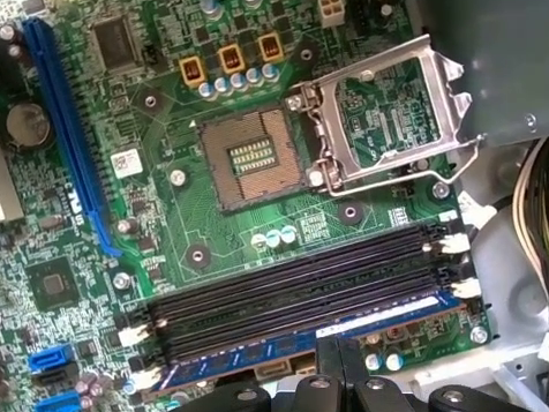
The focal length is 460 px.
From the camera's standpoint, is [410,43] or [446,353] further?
[446,353]

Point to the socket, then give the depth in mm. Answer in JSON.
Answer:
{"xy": [253, 158], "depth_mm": 214}

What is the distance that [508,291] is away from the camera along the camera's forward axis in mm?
218

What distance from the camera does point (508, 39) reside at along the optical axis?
14.2 cm

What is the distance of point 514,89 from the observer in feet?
0.48

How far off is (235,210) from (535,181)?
137 mm

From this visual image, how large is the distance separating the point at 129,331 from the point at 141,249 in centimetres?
3.9

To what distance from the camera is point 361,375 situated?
0.12 m

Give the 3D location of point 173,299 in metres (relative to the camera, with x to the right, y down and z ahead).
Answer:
(-0.047, 0.044, 0.215)

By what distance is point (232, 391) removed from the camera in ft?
0.36

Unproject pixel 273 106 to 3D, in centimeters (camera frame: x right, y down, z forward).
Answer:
(0.0, -4.5, 21.0)

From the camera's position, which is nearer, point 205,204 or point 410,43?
point 410,43

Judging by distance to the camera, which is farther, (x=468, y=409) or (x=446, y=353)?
(x=446, y=353)

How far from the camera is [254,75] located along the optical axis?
205 mm

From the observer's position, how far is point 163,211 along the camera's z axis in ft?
0.72

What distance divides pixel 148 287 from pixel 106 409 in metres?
0.07

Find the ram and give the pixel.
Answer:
(315,332)

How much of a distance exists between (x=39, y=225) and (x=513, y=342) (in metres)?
0.24

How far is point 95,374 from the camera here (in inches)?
8.88
